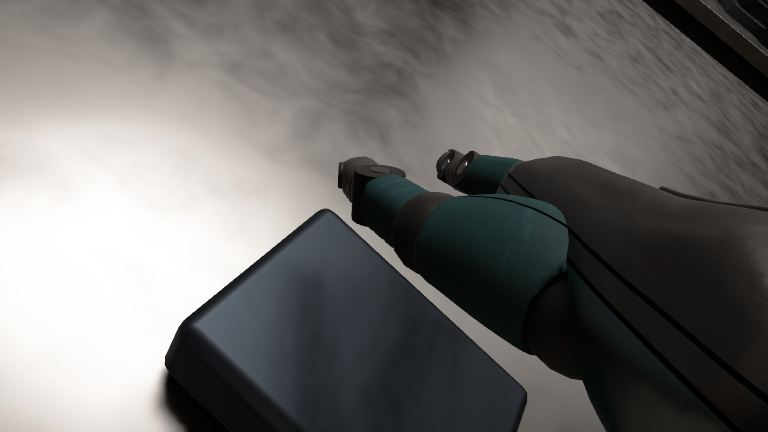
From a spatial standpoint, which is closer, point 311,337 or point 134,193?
point 311,337

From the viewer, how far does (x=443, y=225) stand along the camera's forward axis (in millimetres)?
108

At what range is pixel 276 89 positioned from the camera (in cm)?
30.9

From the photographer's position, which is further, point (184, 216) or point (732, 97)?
point (732, 97)

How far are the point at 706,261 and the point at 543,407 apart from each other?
0.765 feet

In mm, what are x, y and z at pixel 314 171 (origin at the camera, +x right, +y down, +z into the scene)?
(-42, -27, 283)

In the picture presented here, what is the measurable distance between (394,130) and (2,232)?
9.34 inches

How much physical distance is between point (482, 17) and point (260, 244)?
1.507ft

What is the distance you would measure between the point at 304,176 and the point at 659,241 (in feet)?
0.745

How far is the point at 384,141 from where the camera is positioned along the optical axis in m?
0.334

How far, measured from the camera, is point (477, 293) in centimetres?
9.6

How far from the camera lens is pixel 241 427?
0.553ft

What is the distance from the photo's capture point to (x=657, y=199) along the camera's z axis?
0.083 m

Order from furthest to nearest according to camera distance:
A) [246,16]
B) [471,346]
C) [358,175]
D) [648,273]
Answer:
[246,16] → [471,346] → [358,175] → [648,273]

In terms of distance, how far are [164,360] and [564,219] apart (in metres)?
0.162

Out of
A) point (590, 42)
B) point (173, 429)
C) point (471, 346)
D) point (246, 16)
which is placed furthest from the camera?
point (590, 42)

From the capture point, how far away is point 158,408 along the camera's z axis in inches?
6.84

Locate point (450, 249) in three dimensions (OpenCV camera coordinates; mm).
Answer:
(15, 7, 103)

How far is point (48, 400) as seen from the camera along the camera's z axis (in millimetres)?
159

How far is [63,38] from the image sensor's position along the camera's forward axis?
0.248 metres

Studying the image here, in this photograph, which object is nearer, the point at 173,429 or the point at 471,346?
the point at 173,429

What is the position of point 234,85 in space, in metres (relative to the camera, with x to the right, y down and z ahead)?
(-0.093, -0.081, 0.291)

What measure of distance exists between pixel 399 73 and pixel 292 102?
0.124m
